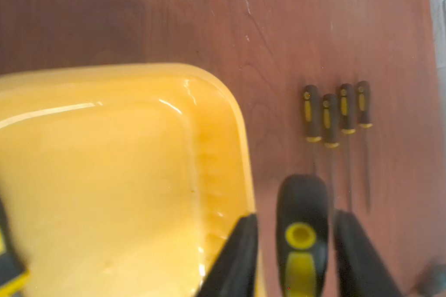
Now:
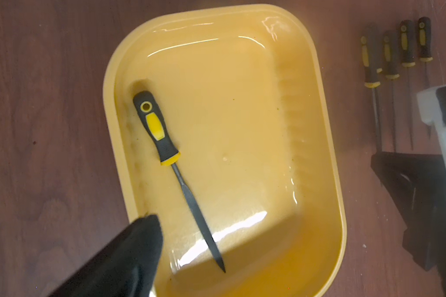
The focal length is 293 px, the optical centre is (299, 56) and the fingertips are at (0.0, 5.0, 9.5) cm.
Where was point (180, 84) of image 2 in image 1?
[47, 166]
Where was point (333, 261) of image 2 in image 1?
out of view
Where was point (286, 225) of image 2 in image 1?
out of view
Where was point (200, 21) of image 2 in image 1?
[87, 82]
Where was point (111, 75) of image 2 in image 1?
out of view
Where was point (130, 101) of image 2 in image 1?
out of view
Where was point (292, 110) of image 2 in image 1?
[211, 194]
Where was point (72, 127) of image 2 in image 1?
out of view
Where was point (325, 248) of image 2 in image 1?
out of view
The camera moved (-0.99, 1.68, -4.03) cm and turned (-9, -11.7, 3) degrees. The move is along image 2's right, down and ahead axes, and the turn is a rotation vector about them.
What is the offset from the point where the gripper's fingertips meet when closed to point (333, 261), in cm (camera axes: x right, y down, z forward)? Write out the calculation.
Same point in image 1: out of view, so can't triangulate
Depth by eye ≈ 26.6 cm
Right of the camera ≈ 3.1 cm
Down from the camera ≈ 17.4 cm
Offset = (right, down, depth) - fingertips = (3.1, 17.4, 26.6) - (0.0, 5.0, 9.5) = (3.1, 12.4, 17.1) cm
Would the fingertips close on that exact spot? no
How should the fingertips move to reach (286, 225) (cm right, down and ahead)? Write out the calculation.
Same point in image 1: out of view, so can't triangulate
Depth by eye ≈ 30.8 cm
Right of the camera ≈ -1.4 cm
Down from the camera ≈ 16.7 cm
Offset = (right, down, depth) - fingertips = (-1.4, 16.7, 30.8) - (0.0, 5.0, 9.5) = (-1.4, 11.7, 21.3) cm
Would the fingertips close on that exact spot? no
